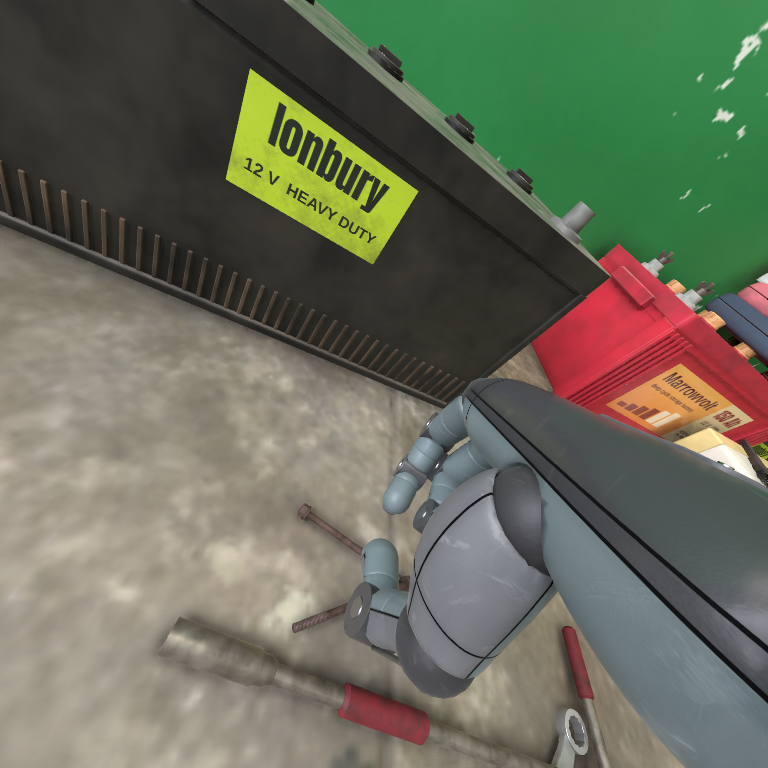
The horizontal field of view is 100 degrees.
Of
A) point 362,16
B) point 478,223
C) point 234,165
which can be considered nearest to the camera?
point 234,165

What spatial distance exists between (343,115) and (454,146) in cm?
6.7

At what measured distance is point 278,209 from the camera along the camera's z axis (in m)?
0.22

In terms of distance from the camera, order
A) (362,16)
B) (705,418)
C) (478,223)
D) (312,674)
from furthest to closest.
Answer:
(705,418)
(362,16)
(478,223)
(312,674)

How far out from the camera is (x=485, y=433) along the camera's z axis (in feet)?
0.36

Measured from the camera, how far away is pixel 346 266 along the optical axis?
0.822 ft

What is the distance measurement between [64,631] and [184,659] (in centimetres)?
5.2

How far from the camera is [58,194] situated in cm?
21.3

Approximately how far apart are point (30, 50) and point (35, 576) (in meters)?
0.26

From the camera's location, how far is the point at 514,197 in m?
0.21

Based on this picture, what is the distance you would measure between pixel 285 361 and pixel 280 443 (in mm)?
84

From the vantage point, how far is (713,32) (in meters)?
0.42

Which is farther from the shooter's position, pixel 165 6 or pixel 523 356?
pixel 523 356

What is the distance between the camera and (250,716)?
153 millimetres

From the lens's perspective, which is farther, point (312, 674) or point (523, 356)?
point (523, 356)

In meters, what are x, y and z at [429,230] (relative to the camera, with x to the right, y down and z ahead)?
(0.033, -0.111, 0.230)

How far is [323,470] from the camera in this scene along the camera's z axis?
0.25m

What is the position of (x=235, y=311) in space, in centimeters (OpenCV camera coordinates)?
(-13.1, -6.4, 28.2)

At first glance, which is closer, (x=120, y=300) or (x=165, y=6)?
(x=165, y=6)

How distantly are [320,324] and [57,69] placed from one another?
0.20 m

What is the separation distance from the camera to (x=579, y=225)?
255 mm

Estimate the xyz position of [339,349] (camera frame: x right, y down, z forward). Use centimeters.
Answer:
(-4.4, -3.4, 31.5)

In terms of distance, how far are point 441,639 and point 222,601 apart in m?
0.14
